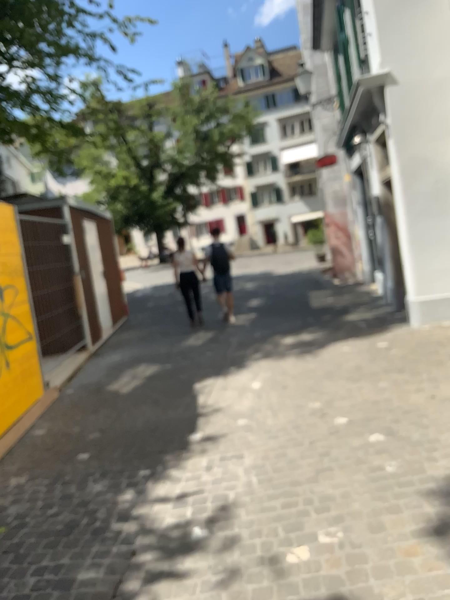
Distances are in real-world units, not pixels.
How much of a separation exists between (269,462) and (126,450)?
124 centimetres

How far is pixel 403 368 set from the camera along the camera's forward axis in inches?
177

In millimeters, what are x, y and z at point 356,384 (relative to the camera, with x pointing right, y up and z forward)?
(1116, -737, 4332)

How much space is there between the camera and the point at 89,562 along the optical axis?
8.34 feet

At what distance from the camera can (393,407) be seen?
11.9ft

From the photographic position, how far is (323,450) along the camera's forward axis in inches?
126

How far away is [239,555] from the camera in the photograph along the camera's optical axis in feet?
7.69

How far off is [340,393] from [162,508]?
1.87 meters

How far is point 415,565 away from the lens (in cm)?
202

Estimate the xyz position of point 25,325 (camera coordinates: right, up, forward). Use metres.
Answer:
(-1.97, -0.27, 4.99)

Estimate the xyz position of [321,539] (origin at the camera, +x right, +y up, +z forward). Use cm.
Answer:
(43, -110, 231)

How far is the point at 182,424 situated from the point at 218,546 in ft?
6.19

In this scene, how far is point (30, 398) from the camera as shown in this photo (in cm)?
496

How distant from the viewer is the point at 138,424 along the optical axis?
14.6 feet

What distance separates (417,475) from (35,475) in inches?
102

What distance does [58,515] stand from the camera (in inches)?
119
